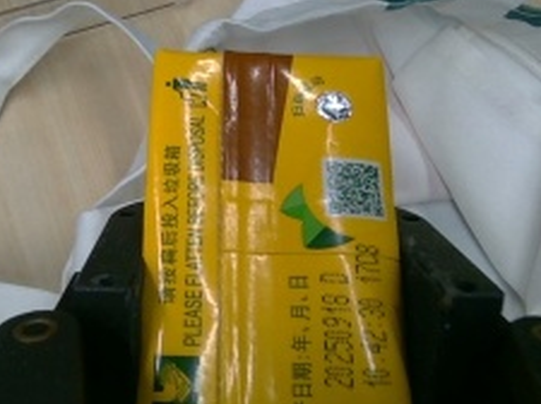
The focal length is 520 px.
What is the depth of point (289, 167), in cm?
8.3
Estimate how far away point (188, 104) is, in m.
0.086
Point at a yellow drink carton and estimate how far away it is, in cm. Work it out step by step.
Location: (268, 263)
Edges: (143, 253), (397, 253)
Size in the image = 397 − 143 = 254 px
Actual size ≈ 4.0 cm
Depth = focal length × actual size / size in the image = 520 × 4.0 / 254 = 8.2 cm
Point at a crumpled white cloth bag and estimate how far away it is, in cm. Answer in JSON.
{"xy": [530, 155], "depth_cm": 24.5}
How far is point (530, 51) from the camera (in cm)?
23.9
